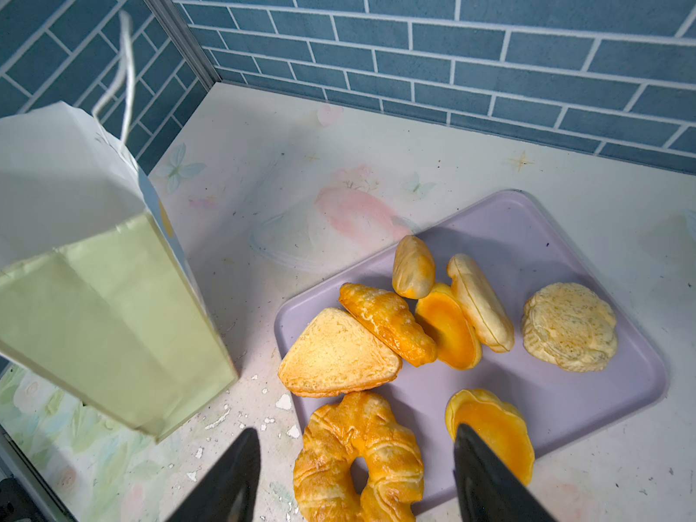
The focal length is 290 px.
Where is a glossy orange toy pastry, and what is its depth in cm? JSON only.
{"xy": [377, 307], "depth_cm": 32.1}
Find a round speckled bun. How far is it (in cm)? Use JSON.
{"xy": [568, 321], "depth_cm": 29.1}
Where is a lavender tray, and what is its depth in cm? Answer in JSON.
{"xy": [502, 231], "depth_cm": 39.3}
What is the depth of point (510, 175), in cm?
41.9
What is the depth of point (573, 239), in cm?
37.0
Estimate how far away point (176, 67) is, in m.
0.630
